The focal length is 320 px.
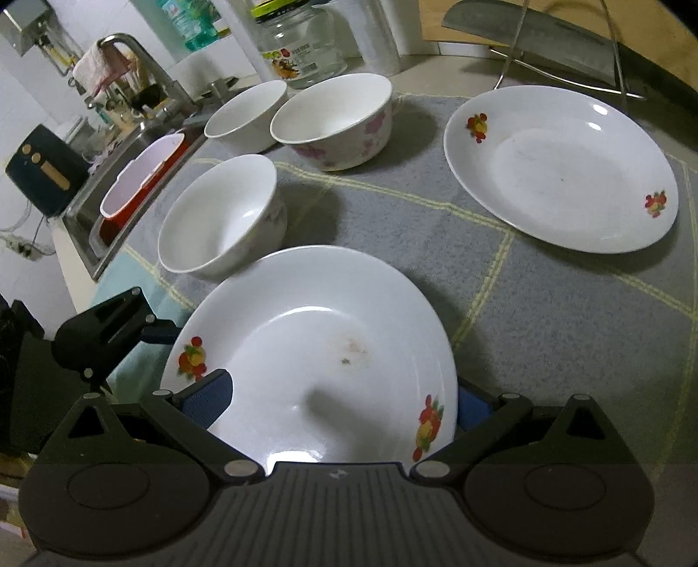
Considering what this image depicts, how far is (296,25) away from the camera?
309 millimetres

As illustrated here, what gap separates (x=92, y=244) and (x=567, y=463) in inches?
27.16

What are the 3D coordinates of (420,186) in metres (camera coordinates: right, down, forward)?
(0.062, -0.083, 0.226)

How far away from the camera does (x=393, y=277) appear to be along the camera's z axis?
0.160 meters

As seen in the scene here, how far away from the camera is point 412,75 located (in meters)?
0.320

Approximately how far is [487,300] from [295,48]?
388 mm

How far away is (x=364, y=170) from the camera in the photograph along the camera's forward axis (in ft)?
0.836

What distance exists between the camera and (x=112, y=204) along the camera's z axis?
50.5cm

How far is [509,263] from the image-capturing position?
173 millimetres

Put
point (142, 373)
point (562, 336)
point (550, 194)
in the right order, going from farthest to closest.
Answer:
1. point (142, 373)
2. point (550, 194)
3. point (562, 336)

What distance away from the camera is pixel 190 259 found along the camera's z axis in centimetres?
23.7

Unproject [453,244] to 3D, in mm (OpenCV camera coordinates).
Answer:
(73, -33, 194)

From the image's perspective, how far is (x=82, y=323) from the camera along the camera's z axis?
0.178 metres

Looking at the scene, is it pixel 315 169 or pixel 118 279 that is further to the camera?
pixel 118 279

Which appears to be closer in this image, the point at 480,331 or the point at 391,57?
the point at 480,331

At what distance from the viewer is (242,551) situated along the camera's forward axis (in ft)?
0.115

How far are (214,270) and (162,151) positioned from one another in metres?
0.517

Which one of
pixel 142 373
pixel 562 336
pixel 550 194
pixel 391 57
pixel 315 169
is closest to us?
pixel 562 336

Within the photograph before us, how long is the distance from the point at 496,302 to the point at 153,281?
12.06 inches

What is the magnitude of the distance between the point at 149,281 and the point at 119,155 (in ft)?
2.574

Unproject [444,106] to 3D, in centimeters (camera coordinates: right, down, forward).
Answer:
(10.4, -18.6, 26.5)

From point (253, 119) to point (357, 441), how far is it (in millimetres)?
295

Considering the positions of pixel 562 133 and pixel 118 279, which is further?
pixel 118 279
